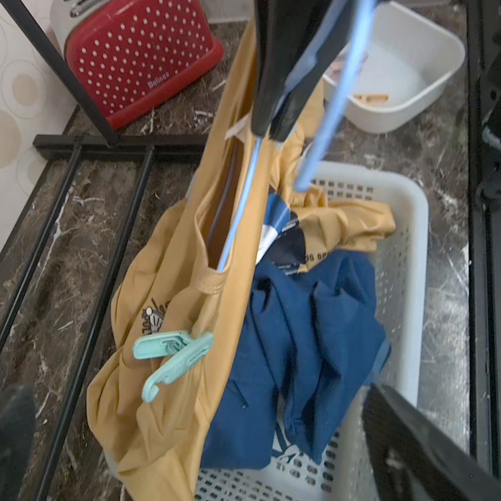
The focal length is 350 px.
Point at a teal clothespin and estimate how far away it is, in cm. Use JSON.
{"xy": [175, 342], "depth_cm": 22.3}
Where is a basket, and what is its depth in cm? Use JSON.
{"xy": [296, 488], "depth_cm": 36.0}
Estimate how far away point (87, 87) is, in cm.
60.5
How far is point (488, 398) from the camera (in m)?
0.360
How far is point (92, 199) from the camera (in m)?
0.637
